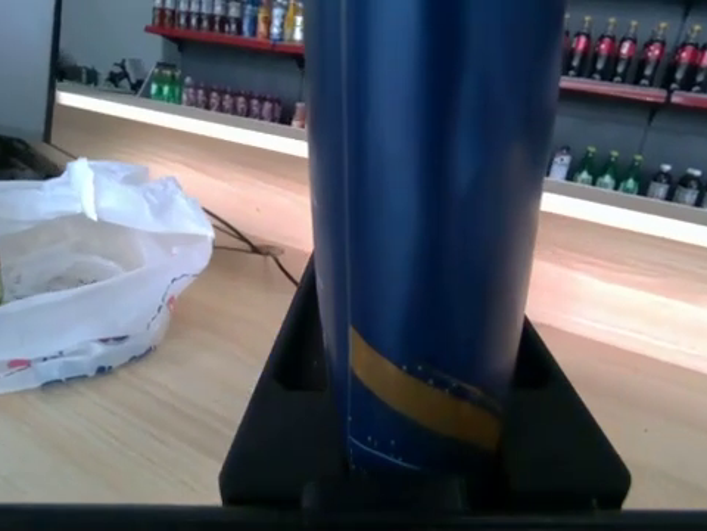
### Tell me the distance between pixel (246,21) and pixel (190,368). (in m) Round it. Answer in JSON.
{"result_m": 2.12}

### Tell me the depth offset from pixel (189,235) to pixel (282,93). (in m) Round it. Answer in JSON.
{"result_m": 1.96}

### What is the Euclidean distance between pixel (217,306) and pixel (645,188) in m? Round it. Answer in JSON.
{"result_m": 1.82}

### From the camera's viewpoint, is pixel (0,475) closer in than pixel (190,368)? Answer in JSON.
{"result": true}

### nearer the camera? pixel (217,306) or pixel (645,188)
Answer in JSON.
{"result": "pixel (217,306)"}

### Report the depth value at pixel (246,21). (in m) Round it. Answer in JSON.
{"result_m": 2.14}

